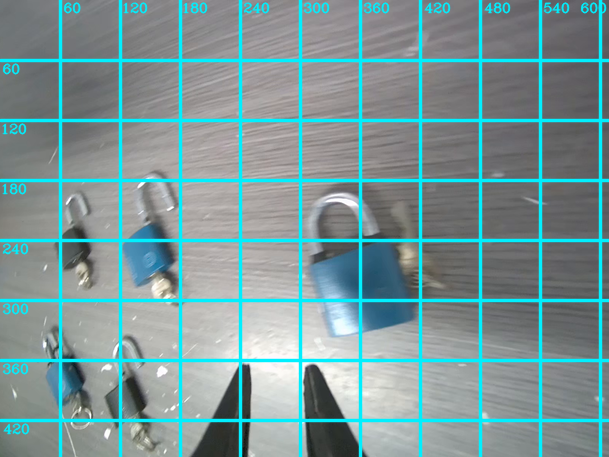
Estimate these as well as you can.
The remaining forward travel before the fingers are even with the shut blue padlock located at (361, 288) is four centimetres.
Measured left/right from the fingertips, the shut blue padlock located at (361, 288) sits four centimetres right.
